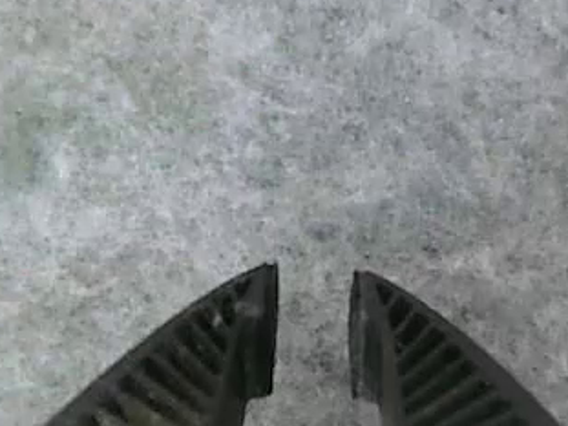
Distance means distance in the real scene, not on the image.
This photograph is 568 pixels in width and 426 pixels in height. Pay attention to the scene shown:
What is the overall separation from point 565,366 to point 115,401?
0.079 meters

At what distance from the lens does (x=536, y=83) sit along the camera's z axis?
14.0 centimetres

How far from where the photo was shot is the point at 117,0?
0.463ft

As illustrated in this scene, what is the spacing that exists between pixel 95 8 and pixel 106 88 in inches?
0.55

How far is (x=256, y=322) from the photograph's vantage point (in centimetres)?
11.2

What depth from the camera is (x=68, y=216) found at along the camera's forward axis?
14.0 cm

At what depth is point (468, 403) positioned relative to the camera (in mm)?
105

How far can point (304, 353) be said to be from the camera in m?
0.139

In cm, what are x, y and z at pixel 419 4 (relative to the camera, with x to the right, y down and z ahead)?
(2.3, -3.6, 14.1)

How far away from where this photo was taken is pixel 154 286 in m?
0.139

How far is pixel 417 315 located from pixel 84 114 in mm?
64

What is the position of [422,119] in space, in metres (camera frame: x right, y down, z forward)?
(0.024, -0.016, 0.140)

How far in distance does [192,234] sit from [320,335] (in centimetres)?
2.7

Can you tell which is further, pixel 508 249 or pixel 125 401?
pixel 508 249

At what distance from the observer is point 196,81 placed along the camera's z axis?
0.461 ft

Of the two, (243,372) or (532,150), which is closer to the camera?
(243,372)

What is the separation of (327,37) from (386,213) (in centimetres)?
3.2

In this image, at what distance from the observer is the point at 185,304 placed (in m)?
0.139

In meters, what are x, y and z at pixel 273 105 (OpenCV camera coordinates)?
(-0.002, -0.018, 0.140)
